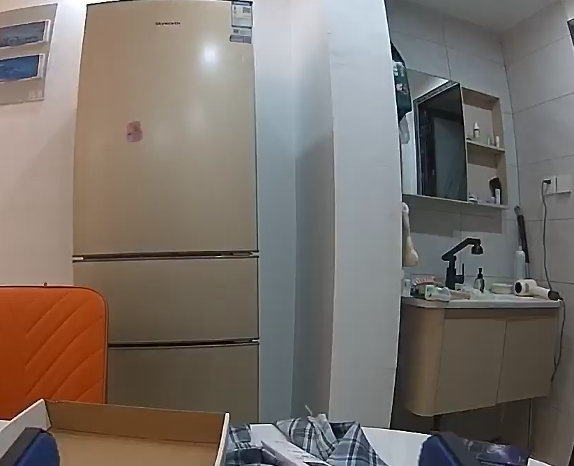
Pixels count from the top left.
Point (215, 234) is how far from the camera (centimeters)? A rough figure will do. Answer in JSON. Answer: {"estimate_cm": 118}
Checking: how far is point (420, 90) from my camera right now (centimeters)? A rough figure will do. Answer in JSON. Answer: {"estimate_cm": 193}
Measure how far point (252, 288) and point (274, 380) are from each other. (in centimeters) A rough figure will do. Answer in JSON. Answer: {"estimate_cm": 72}
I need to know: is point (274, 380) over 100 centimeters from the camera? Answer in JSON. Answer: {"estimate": true}
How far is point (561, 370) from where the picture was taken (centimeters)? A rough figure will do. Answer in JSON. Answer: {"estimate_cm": 165}
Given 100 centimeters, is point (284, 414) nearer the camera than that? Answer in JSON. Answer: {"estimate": false}
